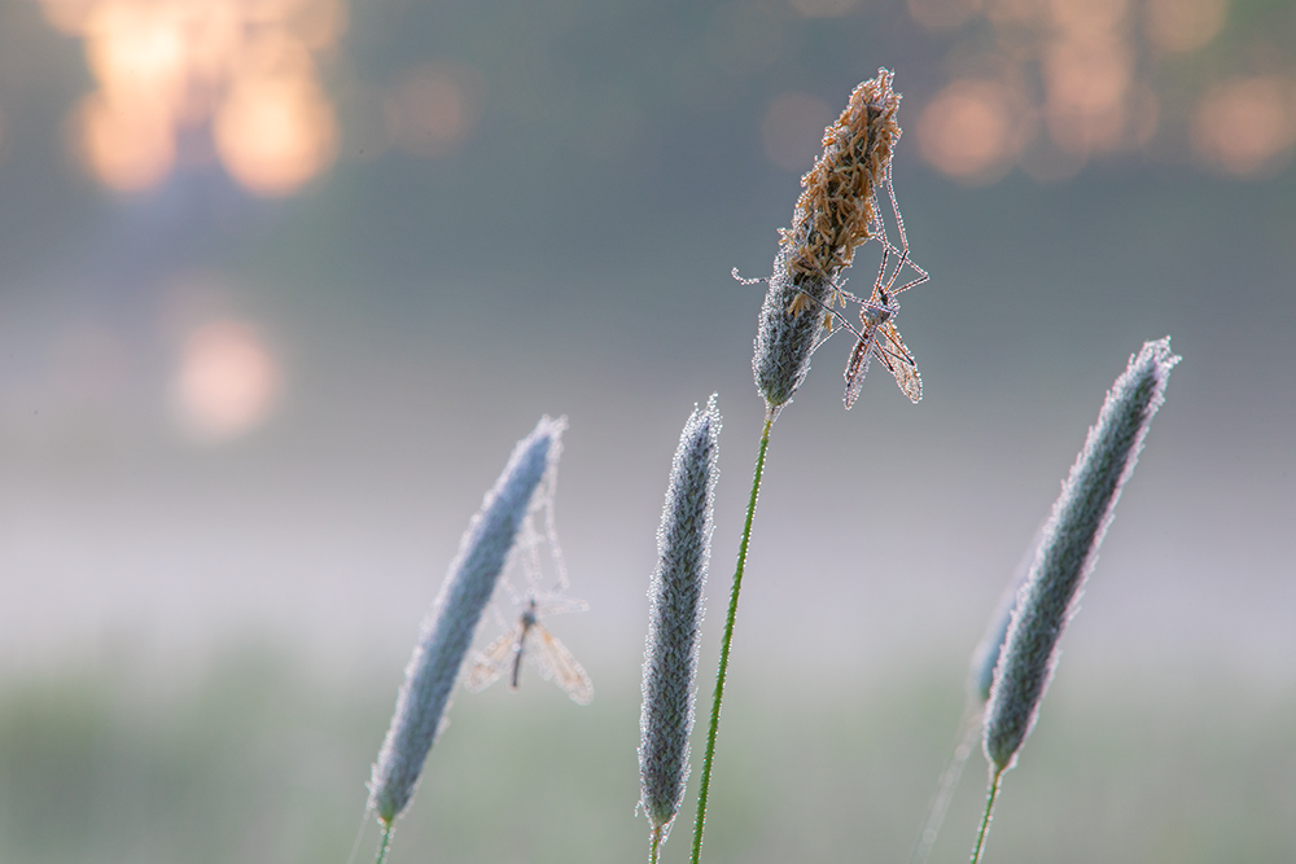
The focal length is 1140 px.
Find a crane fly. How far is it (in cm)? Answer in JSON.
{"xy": [883, 323], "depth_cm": 18.5}
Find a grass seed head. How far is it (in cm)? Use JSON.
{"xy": [678, 621], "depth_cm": 14.8}
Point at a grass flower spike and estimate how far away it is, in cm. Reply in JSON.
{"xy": [459, 619], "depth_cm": 14.4}
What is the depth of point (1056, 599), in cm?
15.4
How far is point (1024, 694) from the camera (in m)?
0.16
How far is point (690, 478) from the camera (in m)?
0.14
